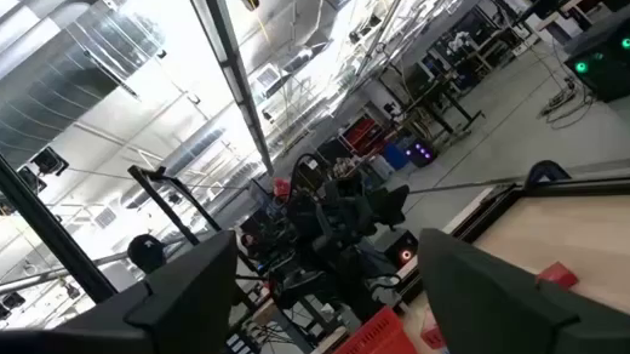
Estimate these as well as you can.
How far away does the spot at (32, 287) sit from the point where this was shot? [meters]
The depth is 4.235 meters.
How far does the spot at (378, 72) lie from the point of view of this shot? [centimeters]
The spot at (378, 72) sits about 539.0 centimeters away.
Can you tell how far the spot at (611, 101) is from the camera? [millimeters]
The depth is 3258 millimeters.
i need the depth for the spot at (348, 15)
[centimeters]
It's about 523.2 centimeters away.
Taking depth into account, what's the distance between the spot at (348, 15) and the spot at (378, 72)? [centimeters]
Looks like 84.7 centimeters.
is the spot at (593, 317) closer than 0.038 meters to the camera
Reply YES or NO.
NO
